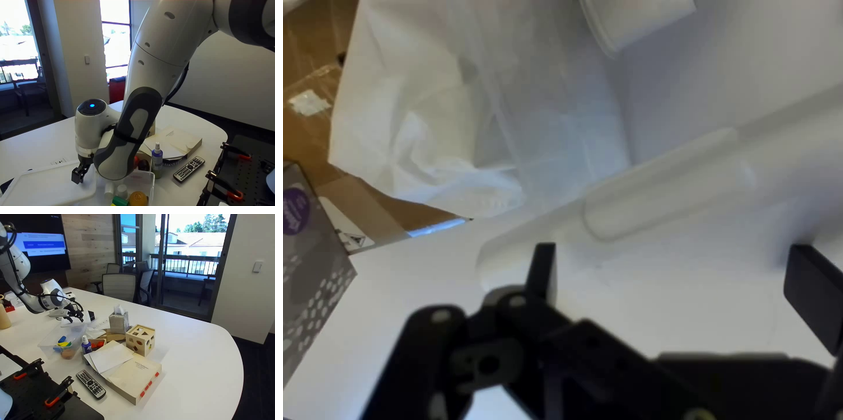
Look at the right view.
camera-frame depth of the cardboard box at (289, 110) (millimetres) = 260
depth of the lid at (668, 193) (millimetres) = 136
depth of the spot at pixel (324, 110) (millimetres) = 256
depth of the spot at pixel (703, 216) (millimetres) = 137
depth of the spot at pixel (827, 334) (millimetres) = 128
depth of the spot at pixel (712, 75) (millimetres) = 246
